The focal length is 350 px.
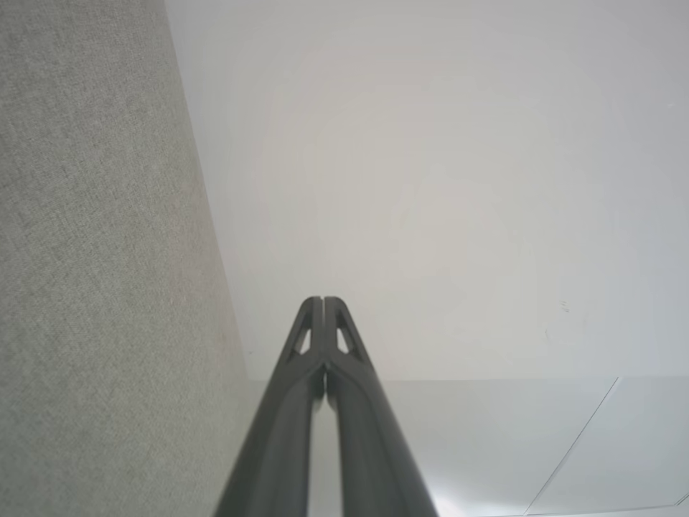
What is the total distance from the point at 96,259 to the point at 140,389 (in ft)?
0.319

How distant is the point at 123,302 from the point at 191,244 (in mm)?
112

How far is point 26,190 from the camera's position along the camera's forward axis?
0.468 ft

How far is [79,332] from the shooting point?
0.175m

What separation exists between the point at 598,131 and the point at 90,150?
1.766 feet

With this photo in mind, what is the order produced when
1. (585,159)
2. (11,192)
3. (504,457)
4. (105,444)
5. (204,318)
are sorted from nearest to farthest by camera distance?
(11,192) < (105,444) < (204,318) < (585,159) < (504,457)

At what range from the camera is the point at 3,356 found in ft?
0.438

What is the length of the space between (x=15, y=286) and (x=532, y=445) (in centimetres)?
104.5

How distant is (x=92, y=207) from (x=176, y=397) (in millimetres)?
172

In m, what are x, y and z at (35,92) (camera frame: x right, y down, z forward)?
(-0.140, -0.075, 0.146)

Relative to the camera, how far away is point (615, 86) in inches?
16.17

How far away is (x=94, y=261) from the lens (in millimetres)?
185

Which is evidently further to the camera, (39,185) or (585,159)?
(585,159)

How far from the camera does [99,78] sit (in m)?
0.188

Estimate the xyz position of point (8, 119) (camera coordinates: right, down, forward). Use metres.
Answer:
(-0.140, -0.058, 0.133)

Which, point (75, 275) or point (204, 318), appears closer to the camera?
point (75, 275)

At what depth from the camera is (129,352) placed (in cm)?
21.7

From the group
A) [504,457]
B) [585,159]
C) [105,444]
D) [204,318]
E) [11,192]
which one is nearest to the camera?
[11,192]

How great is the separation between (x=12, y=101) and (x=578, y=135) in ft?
1.800

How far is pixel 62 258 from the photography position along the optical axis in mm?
163

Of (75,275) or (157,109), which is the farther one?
(157,109)

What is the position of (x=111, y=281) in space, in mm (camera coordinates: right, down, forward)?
(-137, 14, 199)

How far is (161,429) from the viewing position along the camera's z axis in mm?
259
